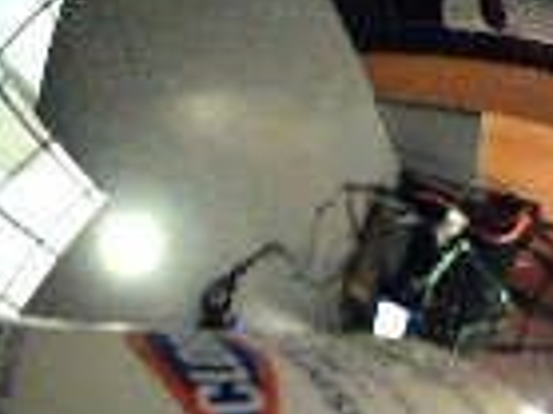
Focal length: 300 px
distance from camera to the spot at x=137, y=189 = 262 mm
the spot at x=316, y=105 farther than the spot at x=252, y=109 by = 76 mm
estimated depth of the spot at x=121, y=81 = 228 mm
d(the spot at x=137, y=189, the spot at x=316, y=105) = 268 mm
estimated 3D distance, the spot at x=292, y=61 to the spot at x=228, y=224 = 218 mm
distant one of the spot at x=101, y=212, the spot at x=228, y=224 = the spot at x=228, y=224
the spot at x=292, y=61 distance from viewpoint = 363 mm
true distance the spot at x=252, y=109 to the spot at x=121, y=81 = 150 mm
